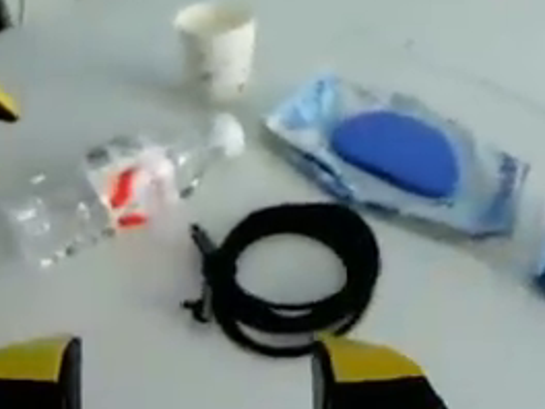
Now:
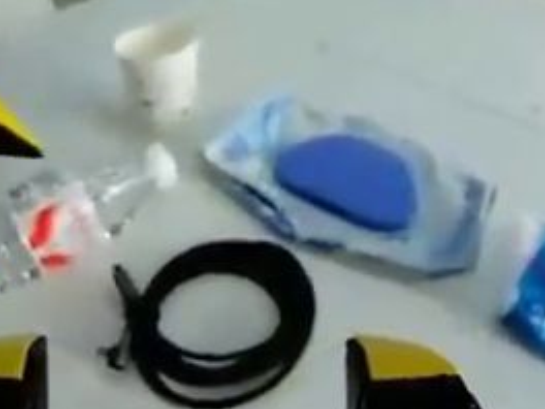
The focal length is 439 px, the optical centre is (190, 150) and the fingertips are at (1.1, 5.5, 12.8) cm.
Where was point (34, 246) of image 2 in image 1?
[114, 206]
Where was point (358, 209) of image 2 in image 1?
[407, 177]
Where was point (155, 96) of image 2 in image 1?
[215, 69]
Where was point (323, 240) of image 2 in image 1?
[378, 204]
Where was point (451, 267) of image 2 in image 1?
[492, 230]
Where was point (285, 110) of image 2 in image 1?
[336, 87]
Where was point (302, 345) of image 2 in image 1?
[366, 300]
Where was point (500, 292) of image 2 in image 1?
[535, 254]
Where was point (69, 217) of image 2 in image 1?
[147, 180]
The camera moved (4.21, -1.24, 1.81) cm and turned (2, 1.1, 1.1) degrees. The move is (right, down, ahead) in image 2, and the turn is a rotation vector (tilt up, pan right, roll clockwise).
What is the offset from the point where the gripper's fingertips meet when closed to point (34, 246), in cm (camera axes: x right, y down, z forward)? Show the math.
Same point in image 1: (114, 206)
Lens distortion: too large to triangulate
Depth: about 24.8 cm
Right of the camera: about -9.4 cm
Down from the camera: about 5.8 cm
Offset = (right, down, depth) - fingertips = (-9.4, 5.8, 24.8) - (1.1, 5.5, 12.8) = (-10.5, 0.3, 12.0) cm
Is that point where the fingertips would close? no
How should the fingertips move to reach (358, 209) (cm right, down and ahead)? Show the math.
Same point in image 1: (407, 177)
Lens distortion: too large to triangulate
Depth: about 27.6 cm
Right of the camera: about 11.2 cm
Down from the camera: about 3.9 cm
Offset = (right, down, depth) - fingertips = (11.2, 3.9, 27.6) - (1.1, 5.5, 12.8) = (10.1, -1.6, 14.8) cm
Is that point where the fingertips would close? no
